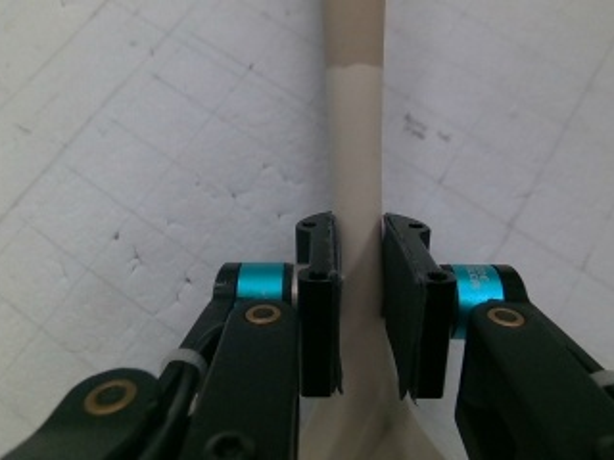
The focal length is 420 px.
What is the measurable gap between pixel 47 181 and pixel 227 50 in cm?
6.8

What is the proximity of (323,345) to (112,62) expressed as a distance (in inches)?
4.61

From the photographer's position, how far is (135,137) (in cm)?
12.8

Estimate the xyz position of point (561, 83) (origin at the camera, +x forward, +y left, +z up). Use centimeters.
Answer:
(13.1, -8.2, 4.8)

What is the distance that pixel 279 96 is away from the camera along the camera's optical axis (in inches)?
5.15

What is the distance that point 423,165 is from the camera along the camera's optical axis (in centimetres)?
12.5

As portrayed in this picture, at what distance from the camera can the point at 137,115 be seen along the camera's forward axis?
0.425 ft

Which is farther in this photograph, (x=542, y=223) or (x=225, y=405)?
(x=542, y=223)

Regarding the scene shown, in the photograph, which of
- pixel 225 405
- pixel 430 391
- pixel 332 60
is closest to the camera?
pixel 225 405

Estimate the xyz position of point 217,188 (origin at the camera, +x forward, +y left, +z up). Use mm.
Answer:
(124, 26, 12)

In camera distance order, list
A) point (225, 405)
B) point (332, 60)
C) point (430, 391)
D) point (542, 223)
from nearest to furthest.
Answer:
point (225, 405)
point (430, 391)
point (332, 60)
point (542, 223)

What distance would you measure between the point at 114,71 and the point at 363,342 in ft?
0.37

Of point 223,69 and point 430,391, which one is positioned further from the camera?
point 223,69

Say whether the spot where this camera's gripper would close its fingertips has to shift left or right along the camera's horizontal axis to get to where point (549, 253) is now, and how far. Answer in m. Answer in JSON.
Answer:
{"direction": "right", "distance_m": 0.057}

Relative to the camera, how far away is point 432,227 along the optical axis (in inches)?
4.72

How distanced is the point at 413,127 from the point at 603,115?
0.06m

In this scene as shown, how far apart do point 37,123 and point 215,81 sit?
56 mm

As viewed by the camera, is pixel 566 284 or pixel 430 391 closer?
pixel 430 391

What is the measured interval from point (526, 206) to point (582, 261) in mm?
22

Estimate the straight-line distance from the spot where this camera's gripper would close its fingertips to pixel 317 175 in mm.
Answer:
28

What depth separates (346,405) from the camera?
0.09m

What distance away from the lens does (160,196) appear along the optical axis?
0.12 metres

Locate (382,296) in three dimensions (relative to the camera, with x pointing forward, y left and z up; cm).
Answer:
(9.3, -1.7, -1.5)

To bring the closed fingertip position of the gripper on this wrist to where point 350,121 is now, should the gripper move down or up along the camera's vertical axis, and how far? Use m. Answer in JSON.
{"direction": "up", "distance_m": 0.031}

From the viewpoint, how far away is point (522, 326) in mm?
64

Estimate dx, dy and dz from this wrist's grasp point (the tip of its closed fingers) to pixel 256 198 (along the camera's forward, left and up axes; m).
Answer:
(0.011, 0.028, 0.016)

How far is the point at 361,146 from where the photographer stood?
3.69 inches
